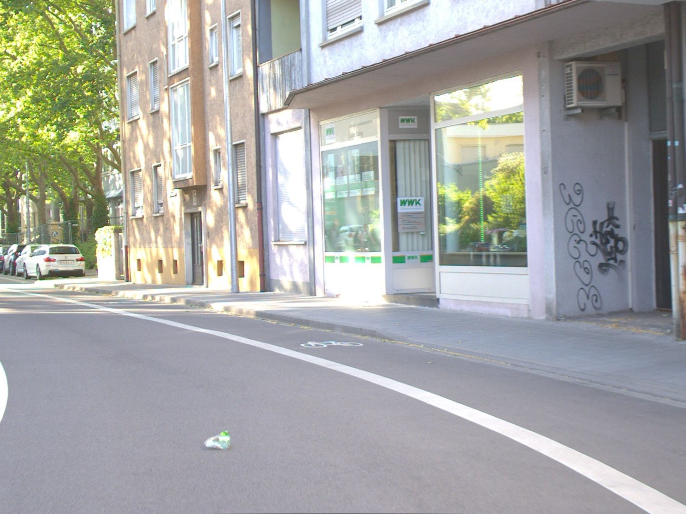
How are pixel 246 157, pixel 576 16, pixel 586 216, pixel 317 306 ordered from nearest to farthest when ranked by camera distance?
pixel 576 16, pixel 586 216, pixel 317 306, pixel 246 157

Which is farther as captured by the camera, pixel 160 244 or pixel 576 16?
pixel 160 244

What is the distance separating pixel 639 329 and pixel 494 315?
3.51m

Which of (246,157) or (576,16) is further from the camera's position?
(246,157)

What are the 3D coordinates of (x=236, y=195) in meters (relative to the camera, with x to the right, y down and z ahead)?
(-2.55, -1.47, 35.34)

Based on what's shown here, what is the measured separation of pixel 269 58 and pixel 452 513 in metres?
25.3

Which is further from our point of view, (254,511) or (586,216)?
(586,216)

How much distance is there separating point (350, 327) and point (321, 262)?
27.8 feet

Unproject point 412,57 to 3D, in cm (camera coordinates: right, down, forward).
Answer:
(104, -298, 2204)

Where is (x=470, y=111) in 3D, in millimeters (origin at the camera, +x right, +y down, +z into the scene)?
(1936, -2201, 22311)

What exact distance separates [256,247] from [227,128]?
3.73 m

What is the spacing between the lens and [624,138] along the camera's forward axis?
1971 centimetres

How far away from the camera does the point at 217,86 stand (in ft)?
121

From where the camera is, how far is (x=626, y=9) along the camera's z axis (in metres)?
17.3

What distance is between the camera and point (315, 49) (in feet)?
95.9

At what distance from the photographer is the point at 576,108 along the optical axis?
63.9ft

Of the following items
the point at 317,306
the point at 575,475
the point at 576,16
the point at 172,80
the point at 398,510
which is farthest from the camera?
the point at 172,80

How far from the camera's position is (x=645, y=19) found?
17.5 metres

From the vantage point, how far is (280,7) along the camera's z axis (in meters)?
32.2

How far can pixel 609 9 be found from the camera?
1735cm

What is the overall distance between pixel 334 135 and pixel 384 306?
243 inches

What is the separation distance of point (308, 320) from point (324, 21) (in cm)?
831

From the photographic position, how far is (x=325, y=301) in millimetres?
25163
